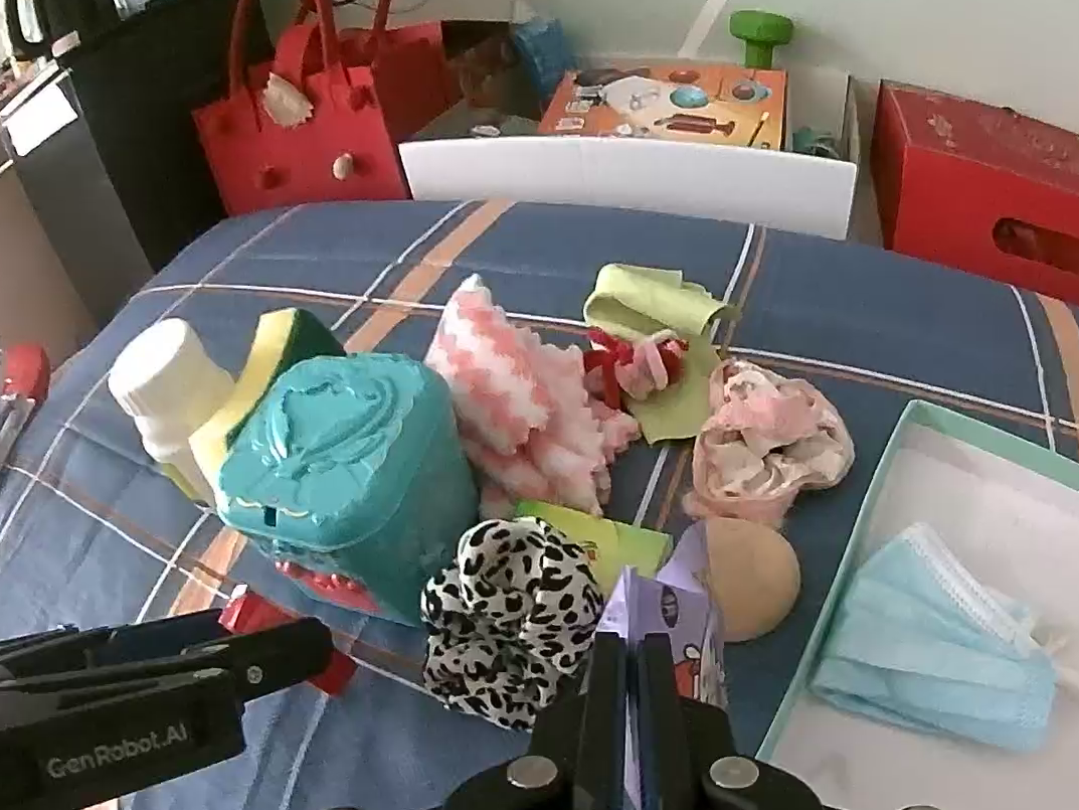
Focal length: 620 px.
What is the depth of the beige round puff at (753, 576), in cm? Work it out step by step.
Actual size ≈ 4.6 cm
Opposite edges: (751, 521), (757, 638)
Apparent size = sqrt((757 - 751)^2 + (638 - 521)^2) = 117 px
Depth = focal length * actual size / apparent size = 620 * 4.6 / 117 = 24.4 cm
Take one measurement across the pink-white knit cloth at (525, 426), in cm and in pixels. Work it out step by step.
Actual size ≈ 9.9 cm
Opposite edges: (427, 353), (609, 489)
Apparent size = sqrt((609 - 427)^2 + (489 - 353)^2) = 227 px
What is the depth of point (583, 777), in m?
0.079
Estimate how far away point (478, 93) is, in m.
0.587
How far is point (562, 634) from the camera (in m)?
0.173
